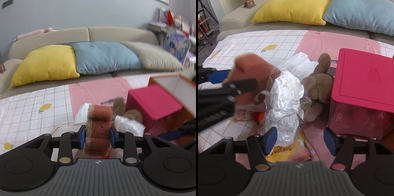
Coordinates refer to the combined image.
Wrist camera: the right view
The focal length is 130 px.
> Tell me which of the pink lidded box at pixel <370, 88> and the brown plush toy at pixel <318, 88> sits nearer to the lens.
The pink lidded box
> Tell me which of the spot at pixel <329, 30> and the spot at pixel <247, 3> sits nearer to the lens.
The spot at pixel <329, 30>
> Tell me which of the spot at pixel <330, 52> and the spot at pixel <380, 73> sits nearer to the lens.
The spot at pixel <380, 73>
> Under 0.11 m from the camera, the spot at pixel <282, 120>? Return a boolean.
False
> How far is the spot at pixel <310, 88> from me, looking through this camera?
~0.188 m
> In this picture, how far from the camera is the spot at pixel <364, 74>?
~0.167 m
